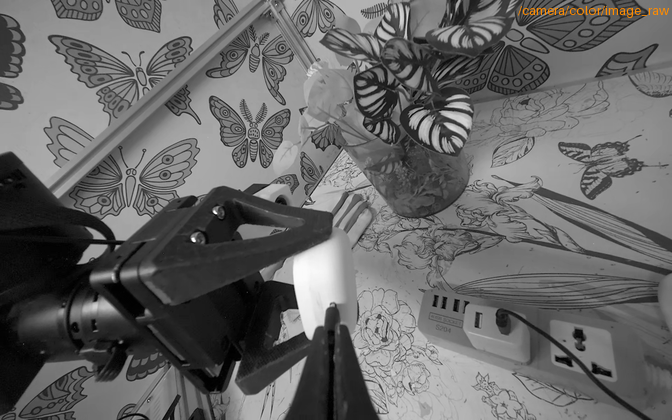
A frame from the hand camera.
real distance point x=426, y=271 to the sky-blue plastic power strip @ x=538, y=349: 0.140 meters
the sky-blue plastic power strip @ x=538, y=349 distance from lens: 0.195 meters
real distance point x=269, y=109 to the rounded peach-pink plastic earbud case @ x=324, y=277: 0.631 meters
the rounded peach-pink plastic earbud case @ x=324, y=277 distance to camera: 0.113 meters
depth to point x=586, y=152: 0.294 meters
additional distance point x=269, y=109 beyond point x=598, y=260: 0.424 meters
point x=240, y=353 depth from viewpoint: 0.148 meters
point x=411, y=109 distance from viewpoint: 0.229 meters
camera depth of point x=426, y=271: 0.327 meters
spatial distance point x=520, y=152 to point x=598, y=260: 0.173 meters
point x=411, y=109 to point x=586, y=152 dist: 0.251 meters
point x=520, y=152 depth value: 0.349 meters
